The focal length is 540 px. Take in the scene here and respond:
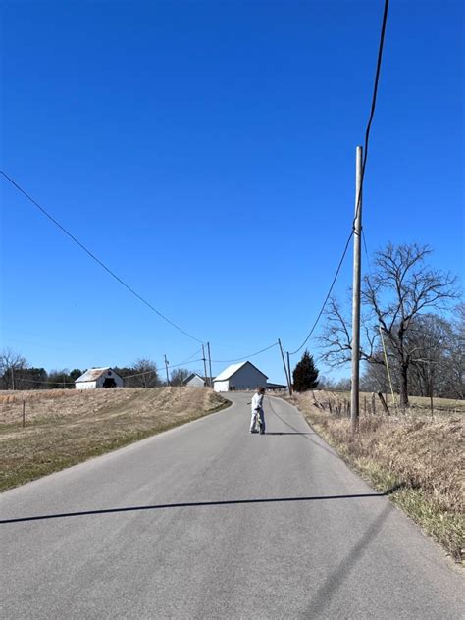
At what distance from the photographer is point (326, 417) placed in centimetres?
2739

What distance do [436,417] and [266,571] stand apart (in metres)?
8.66

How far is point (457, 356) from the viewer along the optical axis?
64.7 m

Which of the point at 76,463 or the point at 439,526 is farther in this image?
the point at 76,463

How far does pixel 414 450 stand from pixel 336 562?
567 cm

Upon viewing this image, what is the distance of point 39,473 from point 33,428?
638 inches

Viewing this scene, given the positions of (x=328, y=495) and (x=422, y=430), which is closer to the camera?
(x=328, y=495)

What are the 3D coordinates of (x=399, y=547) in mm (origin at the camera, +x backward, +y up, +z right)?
(-5590, -2471, 1737)

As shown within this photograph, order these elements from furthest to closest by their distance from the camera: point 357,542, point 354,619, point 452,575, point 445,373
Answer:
point 445,373, point 357,542, point 452,575, point 354,619

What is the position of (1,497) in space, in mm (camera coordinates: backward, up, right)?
(-8211, -2866, -3525)

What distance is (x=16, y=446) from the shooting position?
49.7 ft

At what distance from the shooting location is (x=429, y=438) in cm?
1030

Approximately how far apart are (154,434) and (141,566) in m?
16.0

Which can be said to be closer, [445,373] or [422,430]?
[422,430]

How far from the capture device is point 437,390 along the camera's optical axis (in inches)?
3088

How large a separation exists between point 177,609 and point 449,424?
8.11m

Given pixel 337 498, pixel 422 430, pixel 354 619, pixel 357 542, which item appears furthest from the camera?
pixel 422 430

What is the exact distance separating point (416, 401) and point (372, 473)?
139ft

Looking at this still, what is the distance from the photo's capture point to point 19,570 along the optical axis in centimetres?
470

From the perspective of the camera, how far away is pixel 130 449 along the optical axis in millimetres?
14883

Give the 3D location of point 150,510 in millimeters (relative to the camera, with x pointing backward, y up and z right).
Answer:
(-7148, -2665, -1088)

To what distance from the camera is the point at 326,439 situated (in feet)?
59.8

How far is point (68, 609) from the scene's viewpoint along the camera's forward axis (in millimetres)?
3861
